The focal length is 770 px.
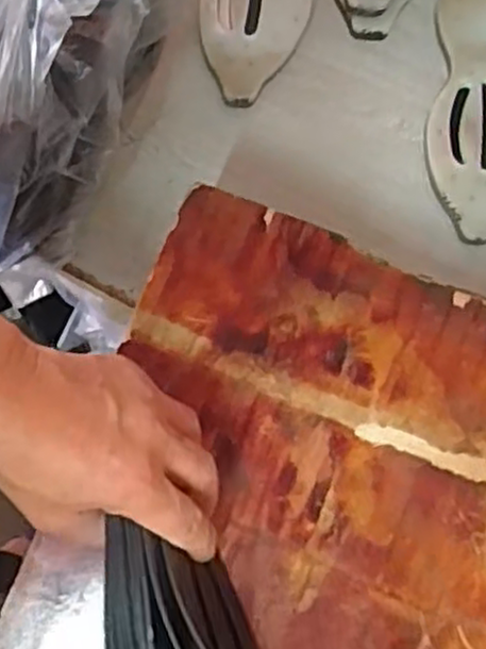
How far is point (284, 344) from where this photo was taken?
0.518 metres

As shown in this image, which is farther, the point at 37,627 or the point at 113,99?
the point at 113,99

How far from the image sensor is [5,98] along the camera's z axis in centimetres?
42.6

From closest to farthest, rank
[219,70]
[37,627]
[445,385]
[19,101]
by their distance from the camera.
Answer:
1. [19,101]
2. [37,627]
3. [445,385]
4. [219,70]

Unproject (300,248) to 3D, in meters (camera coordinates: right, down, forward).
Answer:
(0.039, -0.054, 0.532)

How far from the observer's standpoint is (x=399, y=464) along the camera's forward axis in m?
0.509

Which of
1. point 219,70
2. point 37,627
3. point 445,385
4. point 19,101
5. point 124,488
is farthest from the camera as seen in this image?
point 219,70

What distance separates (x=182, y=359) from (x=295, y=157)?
26.1cm

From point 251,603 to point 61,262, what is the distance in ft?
1.020

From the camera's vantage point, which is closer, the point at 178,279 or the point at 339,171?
the point at 178,279

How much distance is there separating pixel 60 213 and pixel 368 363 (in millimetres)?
263

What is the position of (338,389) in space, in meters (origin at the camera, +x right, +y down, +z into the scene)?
(0.060, 0.040, 0.515)

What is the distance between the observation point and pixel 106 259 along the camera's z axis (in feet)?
2.151

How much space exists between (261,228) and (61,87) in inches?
6.59

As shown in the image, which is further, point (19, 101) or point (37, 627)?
point (37, 627)

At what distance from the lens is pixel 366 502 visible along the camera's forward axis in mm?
502

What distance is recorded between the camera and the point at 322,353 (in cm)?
51.9

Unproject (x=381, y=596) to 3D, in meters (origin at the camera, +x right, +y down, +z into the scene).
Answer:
(0.079, 0.158, 0.491)

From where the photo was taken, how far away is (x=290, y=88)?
698 millimetres

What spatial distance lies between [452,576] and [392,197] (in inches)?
12.83

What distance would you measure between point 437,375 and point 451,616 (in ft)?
0.461

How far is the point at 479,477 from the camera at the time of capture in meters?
0.511

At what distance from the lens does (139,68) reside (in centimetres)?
66.8
